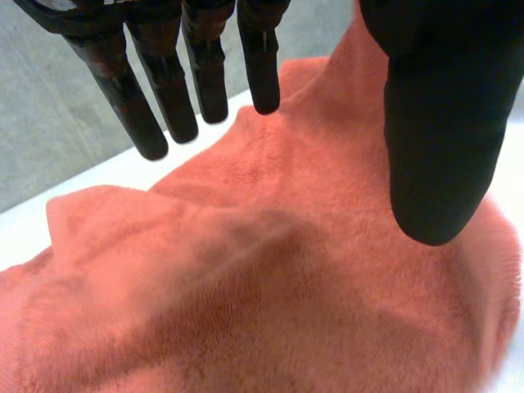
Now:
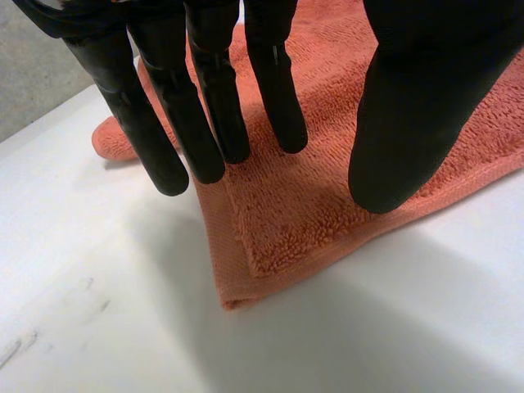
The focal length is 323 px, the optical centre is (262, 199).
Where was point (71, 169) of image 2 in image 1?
out of view
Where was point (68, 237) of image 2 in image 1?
out of view
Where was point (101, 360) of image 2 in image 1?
out of view
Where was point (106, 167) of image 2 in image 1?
out of view
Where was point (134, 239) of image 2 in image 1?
out of view
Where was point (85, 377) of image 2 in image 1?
out of view
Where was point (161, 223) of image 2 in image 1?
out of view
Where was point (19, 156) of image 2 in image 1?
out of view
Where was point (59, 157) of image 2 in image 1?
out of view
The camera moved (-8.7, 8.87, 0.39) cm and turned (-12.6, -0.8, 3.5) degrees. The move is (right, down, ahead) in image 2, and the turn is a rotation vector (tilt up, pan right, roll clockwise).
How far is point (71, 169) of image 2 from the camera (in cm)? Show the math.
Match in image 1: out of view, so can't triangulate
Depth ≈ 30.0 cm
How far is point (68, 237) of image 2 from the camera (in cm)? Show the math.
Match in image 1: out of view, so can't triangulate
Depth ≈ 20.7 cm
